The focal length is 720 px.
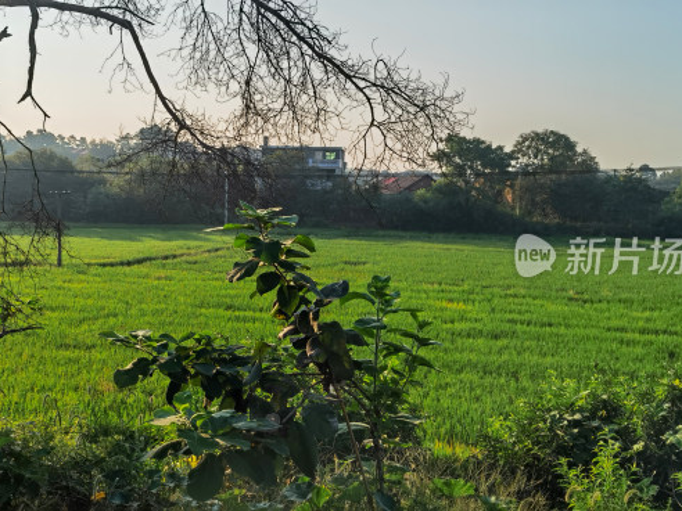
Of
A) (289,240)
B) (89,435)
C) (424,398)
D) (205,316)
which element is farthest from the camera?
(205,316)

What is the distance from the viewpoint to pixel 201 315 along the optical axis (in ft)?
41.5

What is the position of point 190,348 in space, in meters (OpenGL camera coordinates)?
(-0.44, -0.27, -2.07)

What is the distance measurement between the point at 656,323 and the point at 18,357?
10655 millimetres

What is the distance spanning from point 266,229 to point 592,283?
798 inches

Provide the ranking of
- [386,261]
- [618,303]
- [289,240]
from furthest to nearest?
1. [386,261]
2. [618,303]
3. [289,240]

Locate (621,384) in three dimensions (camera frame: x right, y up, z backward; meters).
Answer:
(1.74, -0.81, -4.69)

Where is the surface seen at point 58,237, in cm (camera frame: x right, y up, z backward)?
(-184, 12, -452)

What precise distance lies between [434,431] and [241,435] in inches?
178

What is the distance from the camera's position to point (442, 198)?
47.2 m

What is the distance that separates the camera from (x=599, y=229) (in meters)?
45.3

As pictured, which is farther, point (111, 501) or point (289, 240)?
point (111, 501)

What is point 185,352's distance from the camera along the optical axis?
2018 mm

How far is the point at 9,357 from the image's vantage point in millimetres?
8582

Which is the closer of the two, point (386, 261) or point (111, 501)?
point (111, 501)

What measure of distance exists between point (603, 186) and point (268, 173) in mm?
47264

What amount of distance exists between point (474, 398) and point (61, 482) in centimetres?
528

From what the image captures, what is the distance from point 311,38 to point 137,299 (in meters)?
11.3

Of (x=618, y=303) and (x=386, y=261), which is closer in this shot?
(x=618, y=303)

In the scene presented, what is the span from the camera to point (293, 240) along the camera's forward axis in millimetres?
1936

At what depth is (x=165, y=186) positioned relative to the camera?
4.47m

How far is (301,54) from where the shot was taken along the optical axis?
4.21 m

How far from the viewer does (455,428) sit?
604cm
